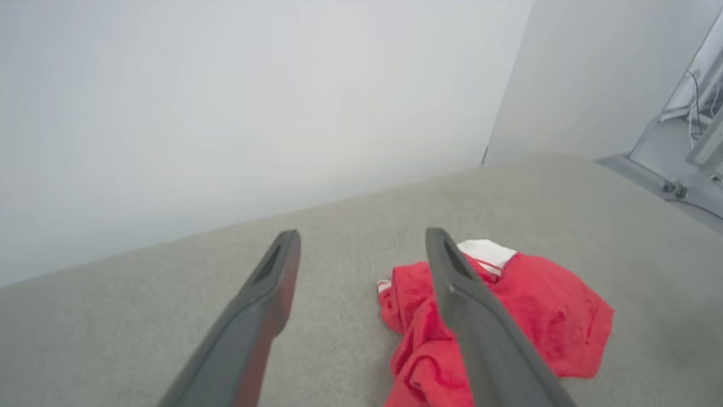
**Where along the depth axis is the spot at (422, 91), counting from the camera?**
Approximately 622 mm

**Where along the depth axis is the spot at (461, 89), counting from the camera?**
Approximately 661 mm

**Tell me which of the spot at (539, 289) and the spot at (149, 300) is more distant from the lens.**
The spot at (149, 300)

**Depth reading at the spot at (490, 99)?**
Approximately 715 mm

